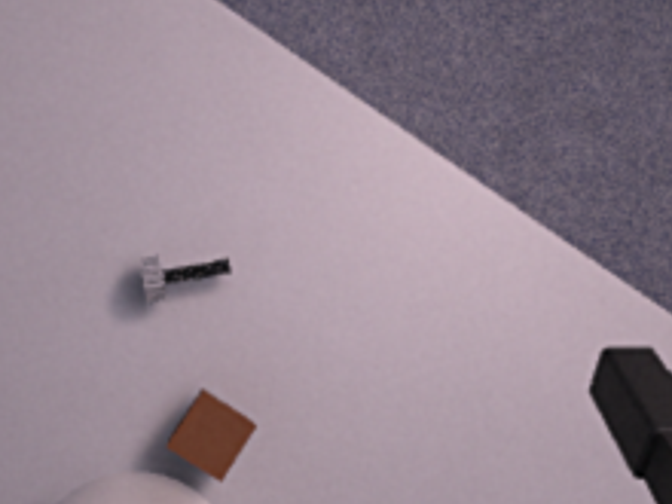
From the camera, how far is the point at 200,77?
12.46 inches

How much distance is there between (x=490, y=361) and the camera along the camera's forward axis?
325 mm

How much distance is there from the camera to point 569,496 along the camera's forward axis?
0.324 meters

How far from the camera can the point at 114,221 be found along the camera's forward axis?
30.0 centimetres

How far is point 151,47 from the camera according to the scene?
0.314m

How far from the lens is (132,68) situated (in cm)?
31.1

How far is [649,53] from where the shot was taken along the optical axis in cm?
121.8

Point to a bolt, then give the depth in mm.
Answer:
(175,273), 290 mm

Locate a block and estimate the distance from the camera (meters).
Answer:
(212, 435), 0.271 meters
